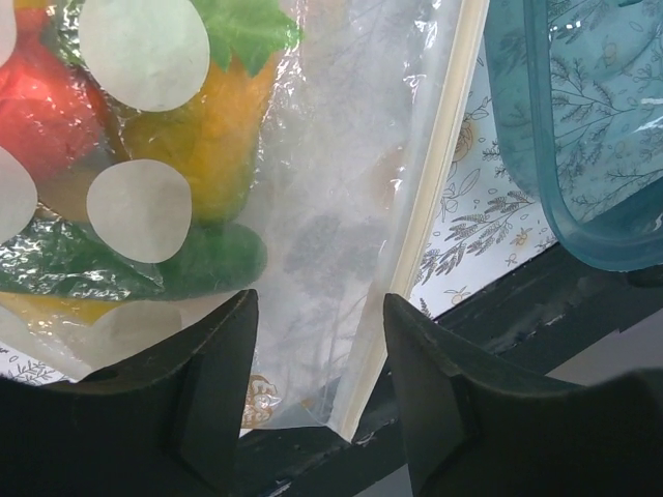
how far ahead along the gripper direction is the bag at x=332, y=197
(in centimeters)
9.5cm
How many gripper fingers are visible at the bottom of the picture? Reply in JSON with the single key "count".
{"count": 2}
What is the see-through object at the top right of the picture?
A plastic container
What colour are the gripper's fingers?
Black
